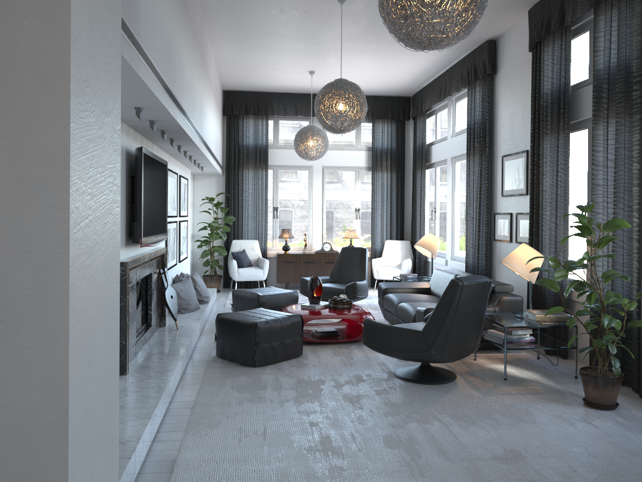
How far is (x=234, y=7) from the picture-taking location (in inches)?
219

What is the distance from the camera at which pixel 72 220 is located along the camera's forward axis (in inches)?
31.5

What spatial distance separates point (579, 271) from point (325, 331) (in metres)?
2.45

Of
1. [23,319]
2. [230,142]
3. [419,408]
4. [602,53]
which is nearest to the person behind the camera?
[23,319]

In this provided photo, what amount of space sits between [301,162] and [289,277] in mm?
1995

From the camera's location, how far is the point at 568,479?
2620 mm

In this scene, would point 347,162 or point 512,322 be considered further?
point 347,162

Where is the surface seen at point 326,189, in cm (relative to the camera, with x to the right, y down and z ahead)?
(10, -50, 960)

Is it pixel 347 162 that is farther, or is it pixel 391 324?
pixel 347 162

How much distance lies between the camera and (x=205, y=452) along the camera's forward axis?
9.49 feet

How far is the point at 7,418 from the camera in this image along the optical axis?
2.56 ft

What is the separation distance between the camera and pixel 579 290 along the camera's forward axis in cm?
373

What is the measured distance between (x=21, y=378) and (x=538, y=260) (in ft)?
14.3

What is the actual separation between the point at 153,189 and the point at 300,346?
71.8 inches

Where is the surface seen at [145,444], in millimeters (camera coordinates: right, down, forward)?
(-887, 1135, 2801)

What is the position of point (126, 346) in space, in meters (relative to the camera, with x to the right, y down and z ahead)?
(-1.31, 0.86, 3.75)

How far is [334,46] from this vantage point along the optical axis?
22.3 ft

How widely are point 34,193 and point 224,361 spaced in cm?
412

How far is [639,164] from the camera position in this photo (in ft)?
12.8

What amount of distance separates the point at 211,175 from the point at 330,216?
2137mm

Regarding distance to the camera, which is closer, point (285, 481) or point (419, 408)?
point (285, 481)

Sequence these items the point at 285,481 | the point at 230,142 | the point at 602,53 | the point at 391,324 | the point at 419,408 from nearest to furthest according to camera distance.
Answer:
the point at 285,481
the point at 419,408
the point at 602,53
the point at 391,324
the point at 230,142

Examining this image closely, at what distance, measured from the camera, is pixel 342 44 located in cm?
671
